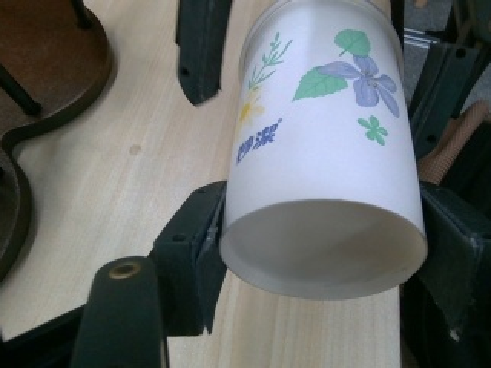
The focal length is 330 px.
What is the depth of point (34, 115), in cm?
16.7
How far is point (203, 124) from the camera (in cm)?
19.4
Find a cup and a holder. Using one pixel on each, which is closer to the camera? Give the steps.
Cup: pixel (322, 154), depth ≈ 6.7 cm
Holder: pixel (31, 69), depth ≈ 17.8 cm
Depths: 6.7 < 17.8
Closer to the camera: cup
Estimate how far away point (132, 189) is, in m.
0.17
